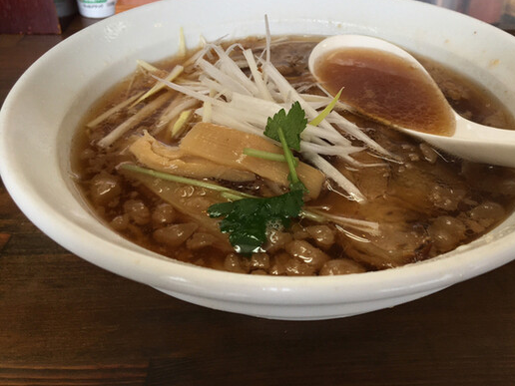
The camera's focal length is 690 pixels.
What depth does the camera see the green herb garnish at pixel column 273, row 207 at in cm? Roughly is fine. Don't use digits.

thirty-one centimetres

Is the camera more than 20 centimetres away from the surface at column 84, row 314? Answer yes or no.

yes

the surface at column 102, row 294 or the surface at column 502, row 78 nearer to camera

the surface at column 102, row 294

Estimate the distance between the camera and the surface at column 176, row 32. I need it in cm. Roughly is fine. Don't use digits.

forty-two centimetres

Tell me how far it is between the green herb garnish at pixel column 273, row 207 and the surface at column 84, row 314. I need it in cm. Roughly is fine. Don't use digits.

ten centimetres

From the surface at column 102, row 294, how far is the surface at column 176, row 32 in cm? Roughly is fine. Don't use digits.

eighteen centimetres

